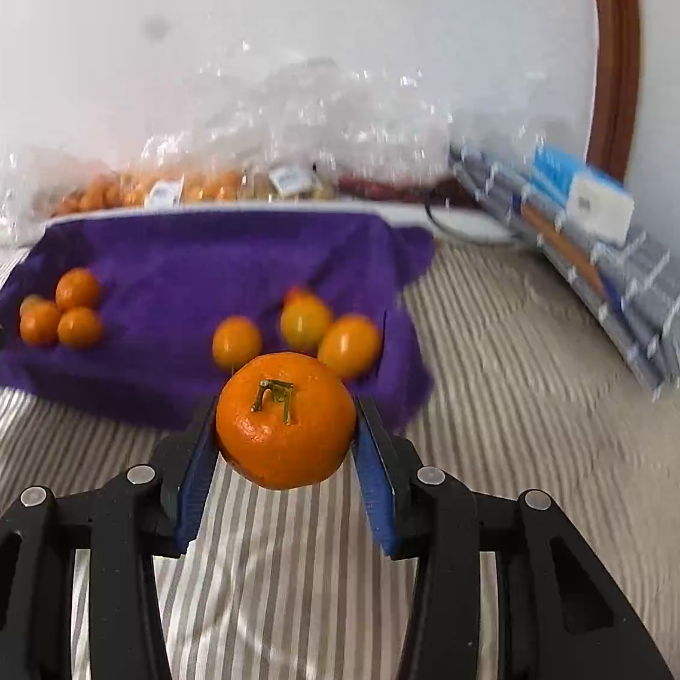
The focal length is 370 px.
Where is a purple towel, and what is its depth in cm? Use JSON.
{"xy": [174, 275], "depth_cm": 31.9}
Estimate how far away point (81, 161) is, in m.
0.42
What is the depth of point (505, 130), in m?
0.38
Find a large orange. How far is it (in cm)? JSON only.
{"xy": [280, 451], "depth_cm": 9.1}
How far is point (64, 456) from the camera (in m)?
0.19
